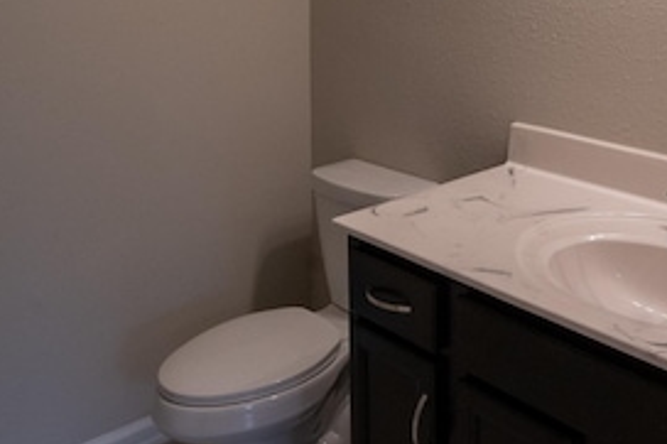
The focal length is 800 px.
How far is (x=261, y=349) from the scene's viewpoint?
1.95 m

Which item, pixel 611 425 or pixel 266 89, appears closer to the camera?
pixel 611 425

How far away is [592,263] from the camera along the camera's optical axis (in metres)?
1.52

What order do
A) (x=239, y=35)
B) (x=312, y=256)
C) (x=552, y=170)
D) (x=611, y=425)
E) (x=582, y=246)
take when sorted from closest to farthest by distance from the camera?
1. (x=611, y=425)
2. (x=582, y=246)
3. (x=552, y=170)
4. (x=239, y=35)
5. (x=312, y=256)

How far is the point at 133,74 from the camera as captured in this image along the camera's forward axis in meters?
2.01

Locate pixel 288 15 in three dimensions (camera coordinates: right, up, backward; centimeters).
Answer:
(-13, 61, -230)

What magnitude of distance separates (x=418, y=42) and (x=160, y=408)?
3.54ft

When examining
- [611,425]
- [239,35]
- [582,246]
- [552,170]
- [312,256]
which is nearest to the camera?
[611,425]

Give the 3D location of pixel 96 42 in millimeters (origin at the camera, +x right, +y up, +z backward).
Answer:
(-591, 444, -1922)

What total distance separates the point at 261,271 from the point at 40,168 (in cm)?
80

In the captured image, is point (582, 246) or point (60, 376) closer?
point (582, 246)

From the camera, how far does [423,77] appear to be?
206 cm

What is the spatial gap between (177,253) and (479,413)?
1.11m

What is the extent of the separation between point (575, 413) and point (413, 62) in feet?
3.52

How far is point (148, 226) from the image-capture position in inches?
85.4

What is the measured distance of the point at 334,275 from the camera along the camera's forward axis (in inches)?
86.6

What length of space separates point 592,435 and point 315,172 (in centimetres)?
113

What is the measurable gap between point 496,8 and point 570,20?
0.19m

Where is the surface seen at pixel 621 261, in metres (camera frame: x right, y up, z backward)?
(0.51, -0.06, -1.53)

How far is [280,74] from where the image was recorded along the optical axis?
7.70 feet

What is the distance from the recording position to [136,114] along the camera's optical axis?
205cm

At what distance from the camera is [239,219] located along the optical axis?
2.39 metres

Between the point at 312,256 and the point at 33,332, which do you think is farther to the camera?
the point at 312,256
